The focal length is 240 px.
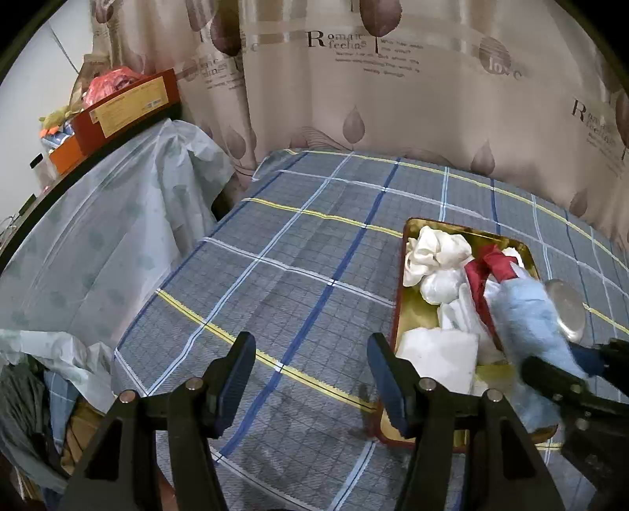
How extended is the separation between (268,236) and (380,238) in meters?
0.155

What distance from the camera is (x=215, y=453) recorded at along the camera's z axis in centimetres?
15.6

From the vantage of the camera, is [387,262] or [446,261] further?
[387,262]

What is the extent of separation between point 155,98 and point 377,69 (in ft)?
2.036

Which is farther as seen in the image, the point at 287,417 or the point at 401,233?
the point at 401,233

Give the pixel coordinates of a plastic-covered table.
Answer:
(98, 235)

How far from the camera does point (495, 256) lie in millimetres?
168

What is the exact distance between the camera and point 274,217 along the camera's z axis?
366 millimetres

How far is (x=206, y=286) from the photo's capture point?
0.941 feet

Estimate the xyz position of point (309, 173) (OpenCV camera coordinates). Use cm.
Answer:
(-0.1, -19.2, 44.6)

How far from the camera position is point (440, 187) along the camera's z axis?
1.243ft

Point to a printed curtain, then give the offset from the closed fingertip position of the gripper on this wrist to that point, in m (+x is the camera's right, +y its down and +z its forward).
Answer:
(393, 98), offset (0.163, -0.373, 0.232)

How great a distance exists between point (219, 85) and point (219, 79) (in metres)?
0.013

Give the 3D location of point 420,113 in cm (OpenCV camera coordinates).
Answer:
(21.5, -30.8, 35.9)

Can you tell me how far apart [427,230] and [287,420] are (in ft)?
0.737

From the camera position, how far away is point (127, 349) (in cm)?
23.3

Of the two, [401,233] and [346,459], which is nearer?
[346,459]

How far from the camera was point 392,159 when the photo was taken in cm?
45.3

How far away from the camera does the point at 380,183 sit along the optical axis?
0.398 meters
